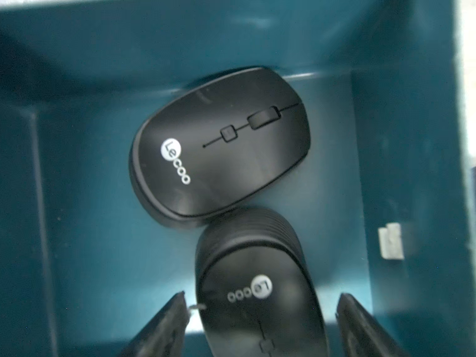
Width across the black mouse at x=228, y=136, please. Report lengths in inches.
2.2
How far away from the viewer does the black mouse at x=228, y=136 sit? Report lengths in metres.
0.103
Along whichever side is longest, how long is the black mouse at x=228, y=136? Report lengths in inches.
3.8
